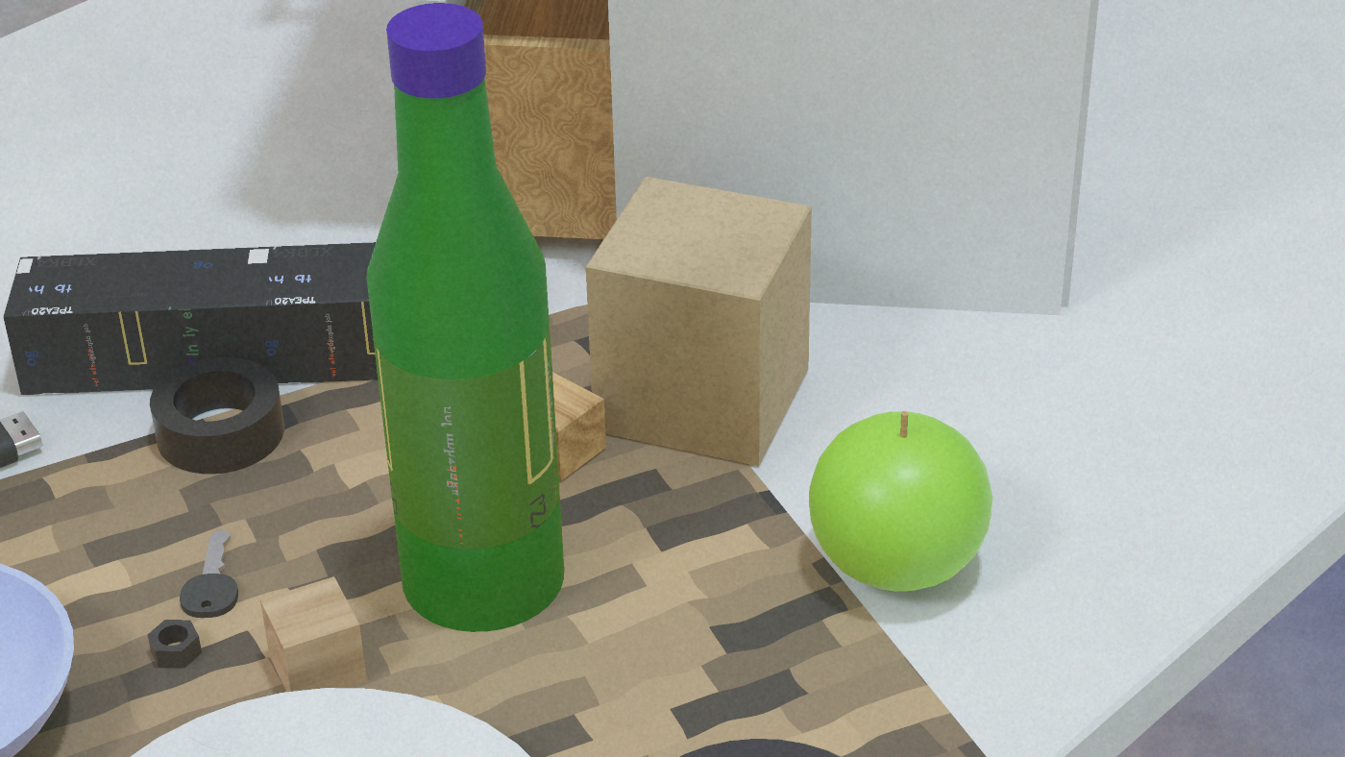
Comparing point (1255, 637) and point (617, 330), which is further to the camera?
point (1255, 637)

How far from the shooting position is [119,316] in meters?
0.975

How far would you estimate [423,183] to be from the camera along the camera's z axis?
78.4cm

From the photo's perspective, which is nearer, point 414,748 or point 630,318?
point 414,748

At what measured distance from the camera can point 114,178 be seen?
1.126m

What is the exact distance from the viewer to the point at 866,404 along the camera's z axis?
38.72 inches

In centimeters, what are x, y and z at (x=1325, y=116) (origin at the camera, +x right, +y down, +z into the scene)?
(30.5, -12.2, 114.8)

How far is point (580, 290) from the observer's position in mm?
1049

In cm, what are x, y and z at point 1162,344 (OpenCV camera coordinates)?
(20.2, -1.4, 101.1)

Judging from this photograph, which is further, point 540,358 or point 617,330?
point 617,330

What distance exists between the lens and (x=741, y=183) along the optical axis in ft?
3.302

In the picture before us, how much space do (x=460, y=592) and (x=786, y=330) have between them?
17.2 cm

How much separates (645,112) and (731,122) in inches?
1.38

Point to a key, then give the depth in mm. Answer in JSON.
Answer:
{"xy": [210, 584], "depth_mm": 902}

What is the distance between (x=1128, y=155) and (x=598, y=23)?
0.266 m

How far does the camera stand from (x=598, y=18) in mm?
1202

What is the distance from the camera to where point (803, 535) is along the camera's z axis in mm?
921

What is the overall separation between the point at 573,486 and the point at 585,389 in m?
0.038
